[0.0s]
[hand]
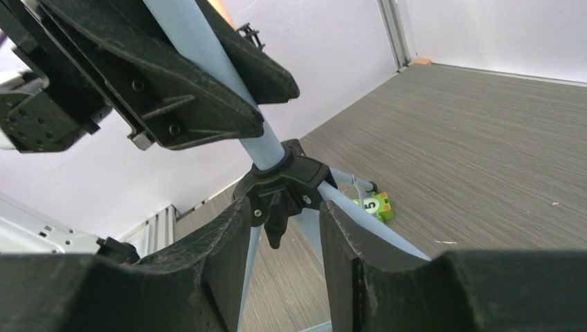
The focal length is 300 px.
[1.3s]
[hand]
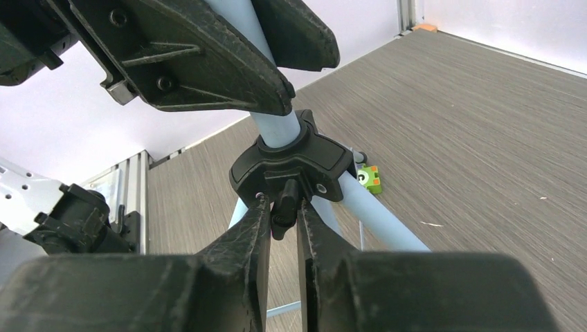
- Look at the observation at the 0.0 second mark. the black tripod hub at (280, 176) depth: 6 in
